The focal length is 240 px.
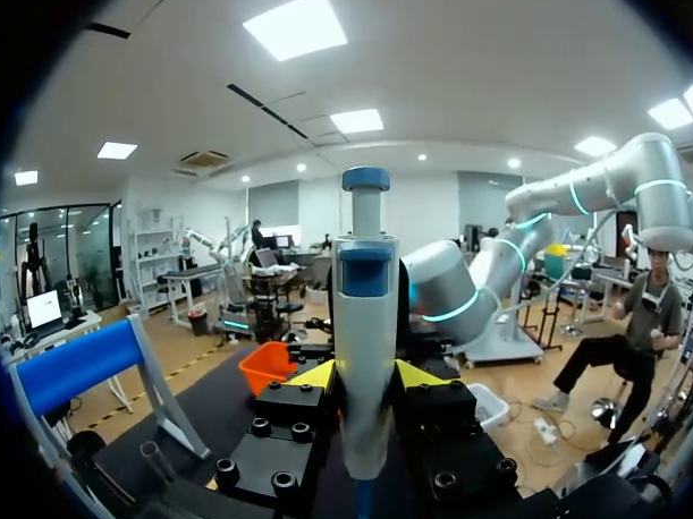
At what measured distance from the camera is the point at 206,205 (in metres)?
4.876

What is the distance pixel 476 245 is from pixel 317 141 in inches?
146.95

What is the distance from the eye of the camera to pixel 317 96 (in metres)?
2.134

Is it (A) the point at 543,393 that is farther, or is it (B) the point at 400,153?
(B) the point at 400,153

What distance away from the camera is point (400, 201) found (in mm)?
5065

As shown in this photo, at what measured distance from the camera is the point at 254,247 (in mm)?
3315

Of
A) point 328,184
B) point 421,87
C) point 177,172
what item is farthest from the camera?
point 328,184

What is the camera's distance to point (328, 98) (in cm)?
217.8

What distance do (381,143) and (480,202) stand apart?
2.769 metres

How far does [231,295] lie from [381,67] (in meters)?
2.955

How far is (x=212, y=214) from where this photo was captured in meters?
5.072

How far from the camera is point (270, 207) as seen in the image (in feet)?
19.429

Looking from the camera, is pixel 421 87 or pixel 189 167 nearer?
pixel 421 87

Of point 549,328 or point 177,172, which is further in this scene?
point 177,172

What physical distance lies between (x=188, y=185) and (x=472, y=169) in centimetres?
616.1

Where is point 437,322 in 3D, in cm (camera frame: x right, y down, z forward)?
(13.1, 9.1, 32.3)

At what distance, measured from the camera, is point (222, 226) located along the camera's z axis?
17.763 ft

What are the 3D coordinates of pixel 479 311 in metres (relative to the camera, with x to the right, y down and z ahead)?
(0.194, 0.074, 0.309)

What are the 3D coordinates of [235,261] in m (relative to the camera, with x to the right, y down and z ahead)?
(-1.474, 0.009, 2.959)

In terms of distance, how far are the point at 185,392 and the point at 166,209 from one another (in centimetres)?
479.9

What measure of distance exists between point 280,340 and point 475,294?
2457 millimetres

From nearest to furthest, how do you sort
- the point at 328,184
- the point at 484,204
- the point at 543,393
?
the point at 543,393 → the point at 484,204 → the point at 328,184

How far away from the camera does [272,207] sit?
19.379ft
